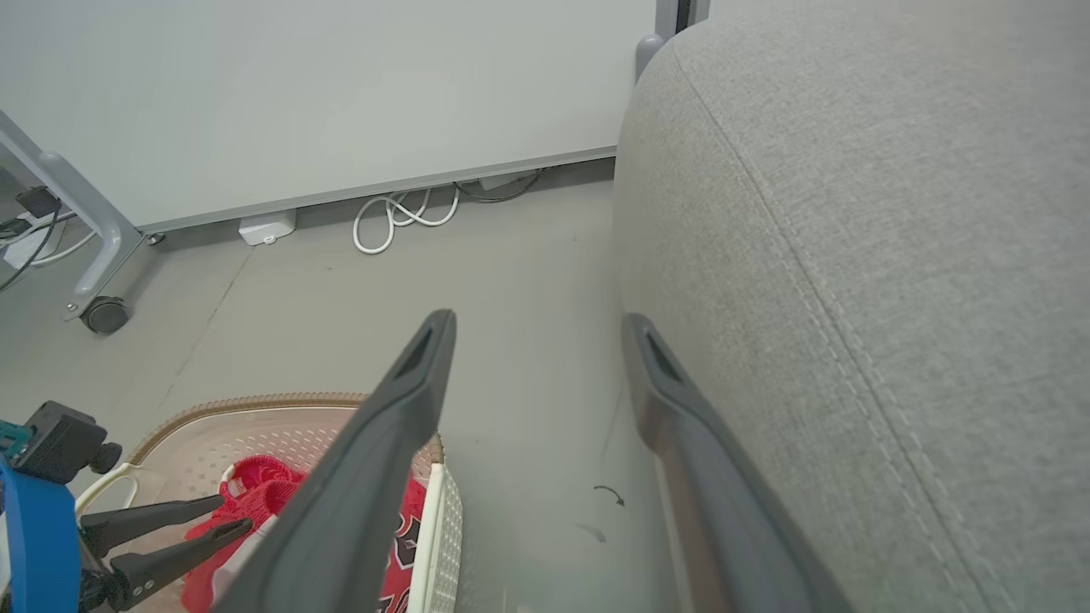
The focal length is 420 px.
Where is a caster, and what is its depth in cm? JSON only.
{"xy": [102, 315], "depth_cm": 65.6}
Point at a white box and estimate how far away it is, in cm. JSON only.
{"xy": [266, 230], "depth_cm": 76.8}
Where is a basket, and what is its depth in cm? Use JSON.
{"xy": [255, 403], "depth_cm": 35.9}
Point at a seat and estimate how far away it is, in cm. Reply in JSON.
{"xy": [852, 255], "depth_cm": 14.8}
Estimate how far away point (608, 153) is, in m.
0.705
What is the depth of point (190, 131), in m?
0.614
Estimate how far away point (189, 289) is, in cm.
72.1
